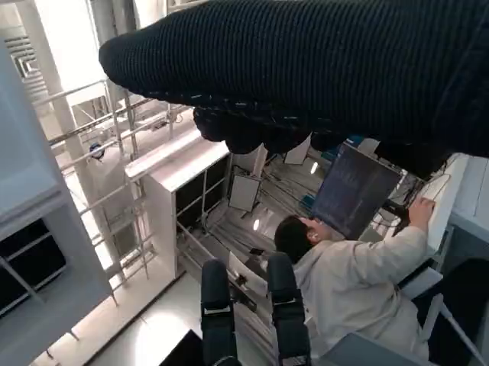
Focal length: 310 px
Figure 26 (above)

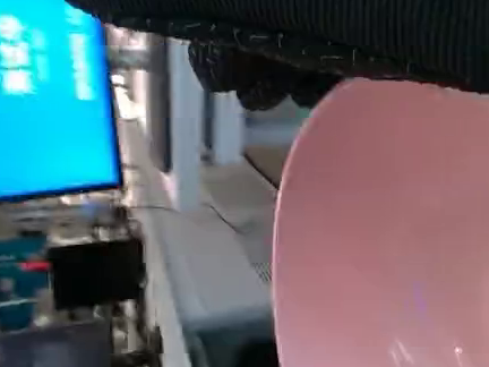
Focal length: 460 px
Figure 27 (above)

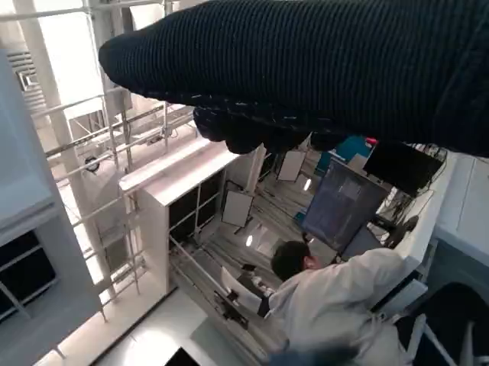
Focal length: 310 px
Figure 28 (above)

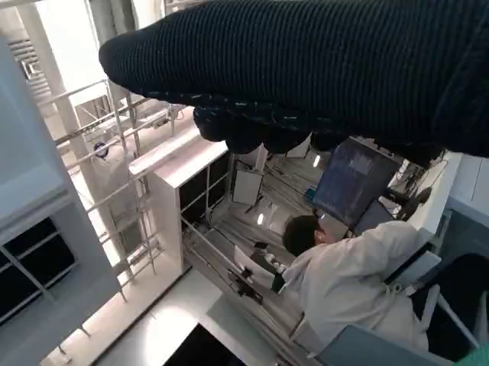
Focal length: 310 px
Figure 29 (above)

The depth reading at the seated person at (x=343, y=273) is 1.01 m.
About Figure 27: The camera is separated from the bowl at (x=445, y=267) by 0.18 m.
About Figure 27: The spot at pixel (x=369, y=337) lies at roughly 0.19 m from the camera.
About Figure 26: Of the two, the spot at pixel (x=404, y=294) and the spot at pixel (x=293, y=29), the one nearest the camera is the spot at pixel (x=293, y=29).
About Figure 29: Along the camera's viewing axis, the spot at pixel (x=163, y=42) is 0.08 m out.
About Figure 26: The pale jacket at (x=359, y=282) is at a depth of 0.96 m.
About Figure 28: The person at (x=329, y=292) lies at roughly 0.97 m from the camera.
